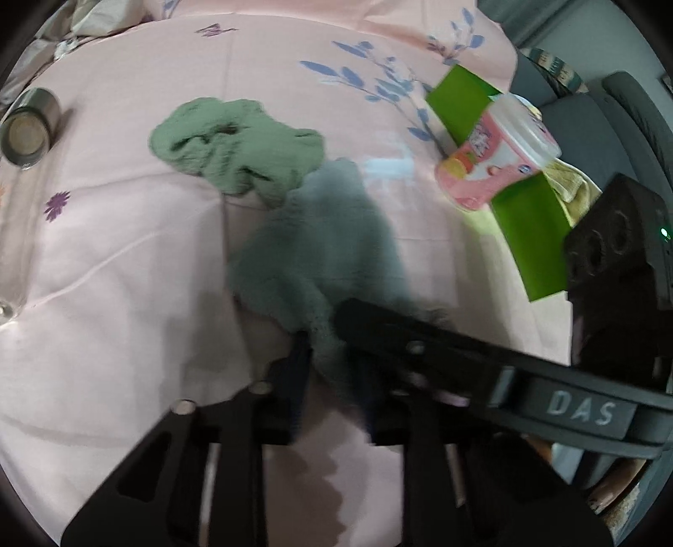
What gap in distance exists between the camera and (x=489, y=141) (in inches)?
5.74

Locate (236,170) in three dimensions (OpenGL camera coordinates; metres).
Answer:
(-0.049, 0.052, -0.113)

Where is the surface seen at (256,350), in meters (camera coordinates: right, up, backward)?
(-0.037, -0.035, -0.112)

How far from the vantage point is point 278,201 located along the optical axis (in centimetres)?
12.9

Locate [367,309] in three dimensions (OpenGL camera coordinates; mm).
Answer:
(12, -13, -99)

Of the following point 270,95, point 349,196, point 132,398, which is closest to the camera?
point 132,398

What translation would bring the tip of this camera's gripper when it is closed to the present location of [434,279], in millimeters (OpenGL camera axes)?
(65, 32, -33)

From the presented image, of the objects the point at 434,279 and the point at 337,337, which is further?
the point at 434,279

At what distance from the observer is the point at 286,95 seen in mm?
176

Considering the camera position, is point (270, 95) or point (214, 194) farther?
point (270, 95)

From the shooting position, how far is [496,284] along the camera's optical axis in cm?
18.7

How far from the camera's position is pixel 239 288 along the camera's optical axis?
116mm

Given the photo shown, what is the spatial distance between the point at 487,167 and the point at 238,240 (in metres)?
0.18

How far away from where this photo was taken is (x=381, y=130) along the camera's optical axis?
0.20 meters

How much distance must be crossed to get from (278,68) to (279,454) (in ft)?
0.99

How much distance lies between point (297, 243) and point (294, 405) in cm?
7.9

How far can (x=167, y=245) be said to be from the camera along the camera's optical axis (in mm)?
111

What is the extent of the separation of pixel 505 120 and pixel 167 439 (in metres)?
0.24

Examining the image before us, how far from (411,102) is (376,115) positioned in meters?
0.08

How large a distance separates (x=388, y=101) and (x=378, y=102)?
0.02 metres

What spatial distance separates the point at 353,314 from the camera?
0.10 meters

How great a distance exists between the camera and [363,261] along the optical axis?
139mm

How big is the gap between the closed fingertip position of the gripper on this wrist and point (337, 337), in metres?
0.03

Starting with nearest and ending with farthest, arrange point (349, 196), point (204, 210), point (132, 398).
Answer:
point (132, 398) < point (204, 210) < point (349, 196)

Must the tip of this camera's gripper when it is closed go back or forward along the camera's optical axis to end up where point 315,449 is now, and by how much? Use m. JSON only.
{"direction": "back", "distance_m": 0.027}

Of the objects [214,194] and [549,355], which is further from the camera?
[549,355]

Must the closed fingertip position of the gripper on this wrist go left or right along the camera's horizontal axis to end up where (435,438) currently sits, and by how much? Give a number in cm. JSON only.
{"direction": "right", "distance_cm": 2.5}
